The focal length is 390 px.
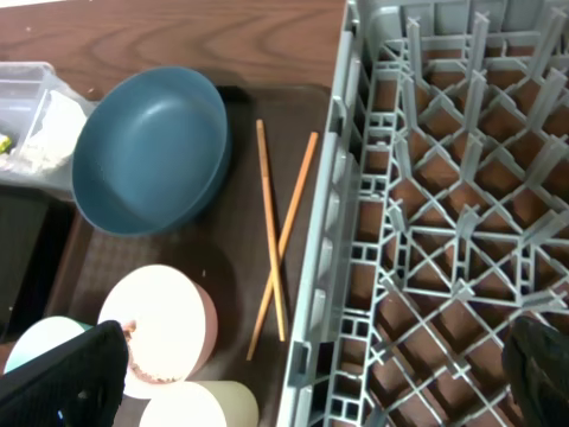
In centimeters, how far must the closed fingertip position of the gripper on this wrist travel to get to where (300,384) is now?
19.0

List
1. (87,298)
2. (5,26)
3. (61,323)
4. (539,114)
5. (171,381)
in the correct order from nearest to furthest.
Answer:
(539,114)
(171,381)
(61,323)
(87,298)
(5,26)

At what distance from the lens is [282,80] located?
452 mm

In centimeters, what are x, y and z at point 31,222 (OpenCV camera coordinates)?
(-33.3, 1.2, 52.7)

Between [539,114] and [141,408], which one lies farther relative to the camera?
[141,408]

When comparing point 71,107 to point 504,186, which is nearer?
point 504,186

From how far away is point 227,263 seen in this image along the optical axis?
1.344 feet

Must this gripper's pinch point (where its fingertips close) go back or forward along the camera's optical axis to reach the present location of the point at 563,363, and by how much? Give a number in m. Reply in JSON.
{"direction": "back", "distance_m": 0.027}

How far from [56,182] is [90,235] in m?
0.08

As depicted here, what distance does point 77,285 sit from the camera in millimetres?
472

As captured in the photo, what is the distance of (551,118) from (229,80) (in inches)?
13.87

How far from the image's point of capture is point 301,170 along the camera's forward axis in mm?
403

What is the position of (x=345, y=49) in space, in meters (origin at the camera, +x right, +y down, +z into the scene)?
(0.051, -0.137, 0.316)

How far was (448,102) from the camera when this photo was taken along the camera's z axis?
13.82 inches

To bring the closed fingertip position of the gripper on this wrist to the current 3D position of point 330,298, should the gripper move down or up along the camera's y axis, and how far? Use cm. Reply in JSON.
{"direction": "down", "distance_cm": 3.4}

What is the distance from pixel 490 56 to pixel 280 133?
0.738ft

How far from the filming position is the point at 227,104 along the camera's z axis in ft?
1.54

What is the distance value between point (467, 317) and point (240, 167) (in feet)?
0.90

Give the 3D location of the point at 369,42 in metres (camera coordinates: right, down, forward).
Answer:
(0.084, -0.169, 0.372)

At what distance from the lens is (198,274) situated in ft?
1.37

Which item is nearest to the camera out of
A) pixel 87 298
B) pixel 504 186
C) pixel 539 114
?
pixel 539 114

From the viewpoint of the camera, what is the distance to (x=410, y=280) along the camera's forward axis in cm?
33.3

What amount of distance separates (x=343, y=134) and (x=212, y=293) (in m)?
0.21

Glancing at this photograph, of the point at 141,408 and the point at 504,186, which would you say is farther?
the point at 141,408

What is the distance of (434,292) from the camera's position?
0.32 m

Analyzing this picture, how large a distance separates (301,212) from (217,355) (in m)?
0.16

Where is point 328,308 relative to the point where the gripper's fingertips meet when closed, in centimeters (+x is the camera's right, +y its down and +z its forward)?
(3.0, 4.2, 21.2)
